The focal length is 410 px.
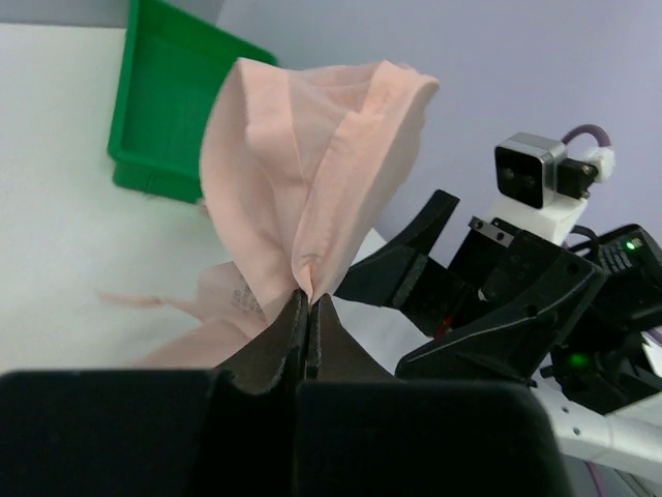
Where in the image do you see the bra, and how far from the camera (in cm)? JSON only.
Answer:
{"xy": [310, 155], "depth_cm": 13.7}

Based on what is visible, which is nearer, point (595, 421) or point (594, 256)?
point (594, 256)

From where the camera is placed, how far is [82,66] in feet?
1.780

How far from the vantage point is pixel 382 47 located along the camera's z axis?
640 millimetres

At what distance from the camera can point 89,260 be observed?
15.96 inches

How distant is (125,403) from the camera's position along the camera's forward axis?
0.106 feet

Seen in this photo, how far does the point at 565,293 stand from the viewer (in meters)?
0.214

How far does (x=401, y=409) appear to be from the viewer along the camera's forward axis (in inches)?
1.25

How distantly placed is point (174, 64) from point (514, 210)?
60.5cm

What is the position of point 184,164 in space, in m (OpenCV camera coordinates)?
(-0.198, -0.119, 0.551)

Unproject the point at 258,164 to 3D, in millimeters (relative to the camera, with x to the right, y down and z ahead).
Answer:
(-27, -32, 151)

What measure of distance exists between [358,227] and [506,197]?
201 millimetres

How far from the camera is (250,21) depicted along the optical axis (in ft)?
2.442

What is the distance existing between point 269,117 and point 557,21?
548 millimetres

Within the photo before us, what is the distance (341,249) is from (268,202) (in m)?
0.036

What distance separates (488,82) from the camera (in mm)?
582

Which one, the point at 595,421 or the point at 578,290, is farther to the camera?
the point at 595,421
